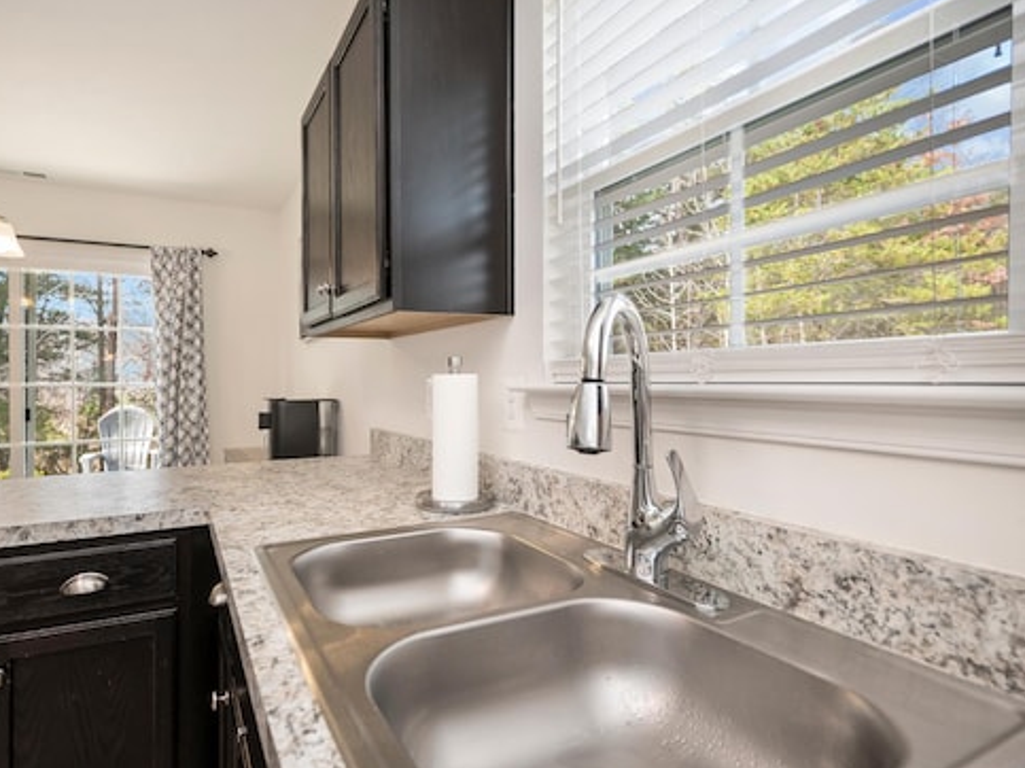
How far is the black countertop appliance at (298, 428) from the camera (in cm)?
279.1
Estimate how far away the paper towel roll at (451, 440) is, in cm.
125.4
